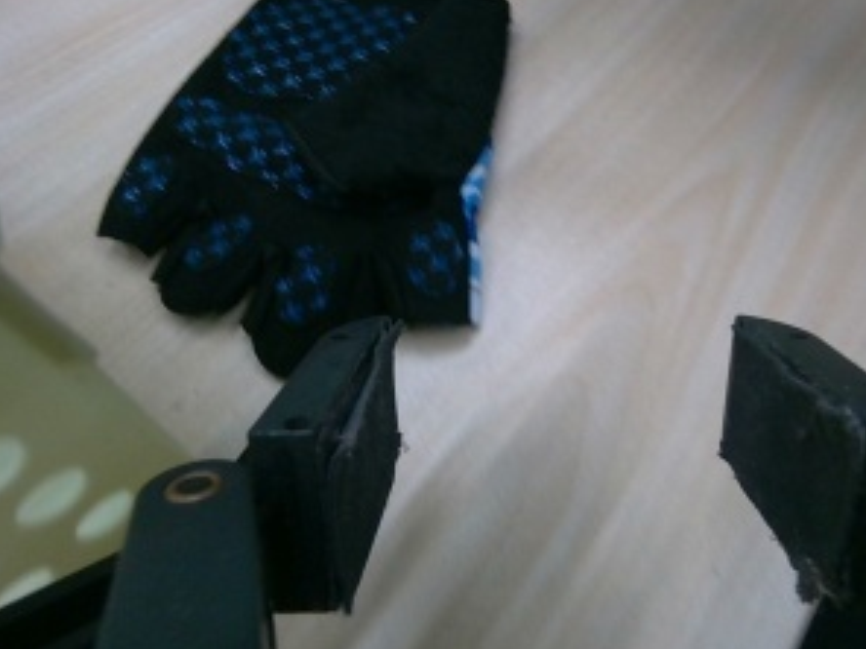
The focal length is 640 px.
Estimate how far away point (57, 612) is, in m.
0.05
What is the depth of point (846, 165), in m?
0.18
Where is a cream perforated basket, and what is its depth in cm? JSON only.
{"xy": [27, 445], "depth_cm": 7.9}
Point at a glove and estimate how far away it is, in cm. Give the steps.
Pixel: (299, 188)
Edges: (135, 150), (478, 190)
Size in pixels = √((478 − 135)² + (190 − 150)²) = 345 px
Actual size ≈ 8.4 cm
Distance from the camera = focal length × actual size ÷ size in pixels = 640 × 8.4 ÷ 345 = 15.6 cm
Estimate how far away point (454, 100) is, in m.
0.17
